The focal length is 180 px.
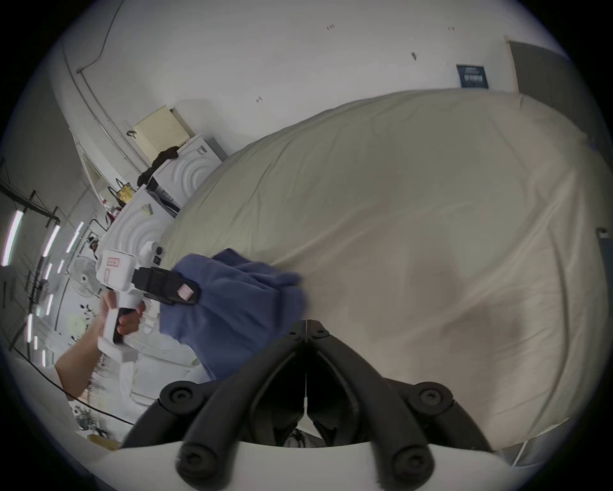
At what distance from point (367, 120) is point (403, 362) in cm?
59.5

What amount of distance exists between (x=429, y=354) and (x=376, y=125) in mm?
515

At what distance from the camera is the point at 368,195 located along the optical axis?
10.23 inches

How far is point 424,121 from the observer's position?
316 millimetres

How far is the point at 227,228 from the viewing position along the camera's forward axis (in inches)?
16.79

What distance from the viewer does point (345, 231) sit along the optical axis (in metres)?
0.240

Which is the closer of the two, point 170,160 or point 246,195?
point 246,195

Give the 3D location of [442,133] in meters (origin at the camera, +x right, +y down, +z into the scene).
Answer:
(0.282, -0.233, 0.260)

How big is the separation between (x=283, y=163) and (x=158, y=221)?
1028 mm

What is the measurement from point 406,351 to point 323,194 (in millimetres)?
269

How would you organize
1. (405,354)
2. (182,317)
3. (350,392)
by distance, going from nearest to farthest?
(350,392) < (405,354) < (182,317)

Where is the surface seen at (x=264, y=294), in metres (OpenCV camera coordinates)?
(-0.046, 0.054, 0.192)

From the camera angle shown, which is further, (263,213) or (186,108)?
(186,108)

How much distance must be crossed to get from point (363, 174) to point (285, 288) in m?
0.234

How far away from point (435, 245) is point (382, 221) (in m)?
0.075

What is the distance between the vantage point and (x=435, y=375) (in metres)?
0.101

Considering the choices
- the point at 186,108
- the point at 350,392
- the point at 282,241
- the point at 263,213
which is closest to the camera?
the point at 350,392

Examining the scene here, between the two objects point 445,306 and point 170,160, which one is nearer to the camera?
point 445,306

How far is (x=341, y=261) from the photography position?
0.711 ft

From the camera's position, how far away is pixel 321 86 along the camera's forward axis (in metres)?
0.766

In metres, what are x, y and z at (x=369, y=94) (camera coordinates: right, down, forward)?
(0.341, -0.820, 0.721)

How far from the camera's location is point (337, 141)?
1.411ft

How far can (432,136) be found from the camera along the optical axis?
10.61 inches
